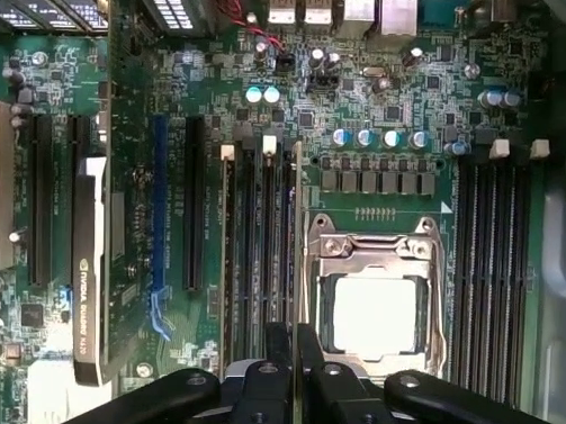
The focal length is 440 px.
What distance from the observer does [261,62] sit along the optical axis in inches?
9.06

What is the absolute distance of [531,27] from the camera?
0.239 m

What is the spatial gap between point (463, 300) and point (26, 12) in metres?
0.262

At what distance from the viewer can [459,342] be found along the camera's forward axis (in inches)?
9.53

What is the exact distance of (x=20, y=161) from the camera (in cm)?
22.4

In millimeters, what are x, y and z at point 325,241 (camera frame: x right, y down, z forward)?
(22, 15, 233)

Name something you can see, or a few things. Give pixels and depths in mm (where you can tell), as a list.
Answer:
- CPU socket (377, 307): 235 mm
- black-topped graphics card (90, 263): 163 mm
- ram (298, 229)

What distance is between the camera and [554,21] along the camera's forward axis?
238 mm

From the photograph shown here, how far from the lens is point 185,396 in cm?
9.3

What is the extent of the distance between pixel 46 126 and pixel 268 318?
154 mm

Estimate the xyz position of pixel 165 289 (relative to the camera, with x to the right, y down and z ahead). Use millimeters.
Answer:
(-63, 41, 234)

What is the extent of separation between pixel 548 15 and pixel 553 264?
0.435 feet

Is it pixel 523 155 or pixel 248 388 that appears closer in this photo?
pixel 248 388

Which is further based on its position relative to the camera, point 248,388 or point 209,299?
point 209,299

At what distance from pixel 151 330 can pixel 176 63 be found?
0.139 meters

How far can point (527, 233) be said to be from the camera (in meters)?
0.240

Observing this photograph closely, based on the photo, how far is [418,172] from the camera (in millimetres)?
238

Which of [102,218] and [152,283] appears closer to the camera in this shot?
[102,218]
